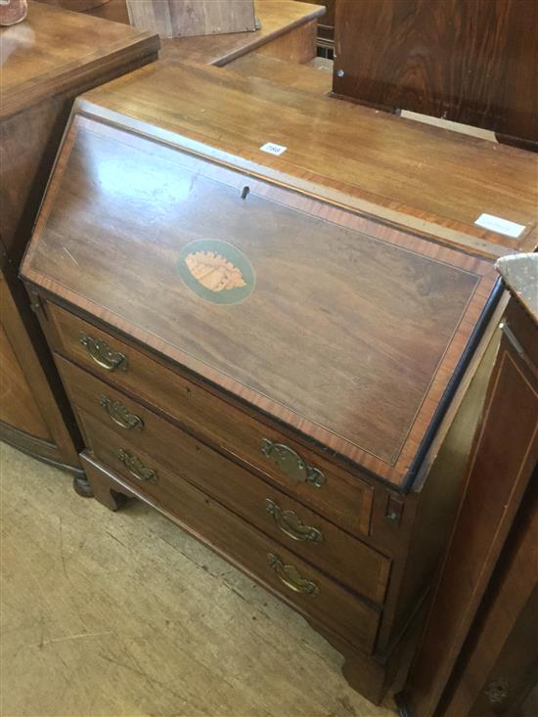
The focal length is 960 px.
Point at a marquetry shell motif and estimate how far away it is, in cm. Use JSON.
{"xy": [216, 271], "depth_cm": 142.2}
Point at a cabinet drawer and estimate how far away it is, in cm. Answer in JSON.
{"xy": [229, 485], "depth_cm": 161.8}
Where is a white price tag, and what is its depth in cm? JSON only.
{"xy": [500, 225], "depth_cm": 128.1}
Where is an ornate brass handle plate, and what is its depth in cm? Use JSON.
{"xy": [291, 464], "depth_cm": 140.4}
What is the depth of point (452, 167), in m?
1.400
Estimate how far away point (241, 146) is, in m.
1.450
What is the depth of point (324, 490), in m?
1.403
